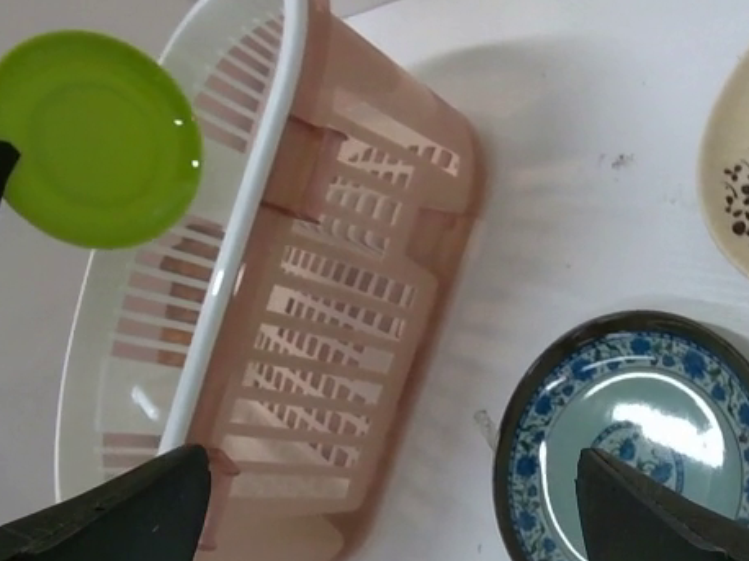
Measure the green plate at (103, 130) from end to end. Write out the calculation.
Physical size ≈ 13.3 cm
Opposite edges: (13, 173), (184, 98)
Apparent size = √((184 - 13)² + (173 - 98)²) = 187 px
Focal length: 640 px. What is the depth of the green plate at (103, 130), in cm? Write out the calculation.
Depth = focal length × physical size / apparent size = 640 × 13.3 / 187 = 45.5 cm
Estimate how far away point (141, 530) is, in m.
0.113
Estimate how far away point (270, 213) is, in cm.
31.6
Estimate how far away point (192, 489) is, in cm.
13.7
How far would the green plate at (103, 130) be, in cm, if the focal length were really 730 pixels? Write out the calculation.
Depth = focal length × physical size / apparent size = 730 × 13.3 / 187 = 51.9 cm
